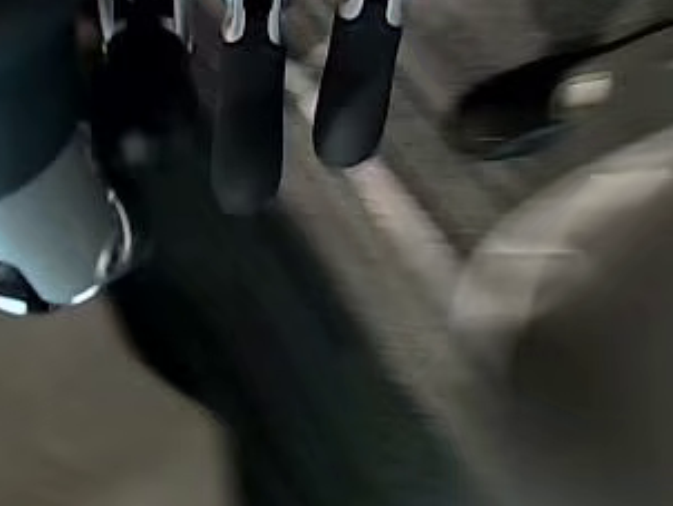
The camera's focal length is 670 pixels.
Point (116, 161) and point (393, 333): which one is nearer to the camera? point (116, 161)
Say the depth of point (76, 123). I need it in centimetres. 10.4 cm
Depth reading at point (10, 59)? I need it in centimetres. 7.3 cm
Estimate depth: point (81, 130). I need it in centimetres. 10.8 cm
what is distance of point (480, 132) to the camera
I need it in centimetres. 66.2 cm
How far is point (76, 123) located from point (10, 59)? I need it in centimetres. 3.1 cm
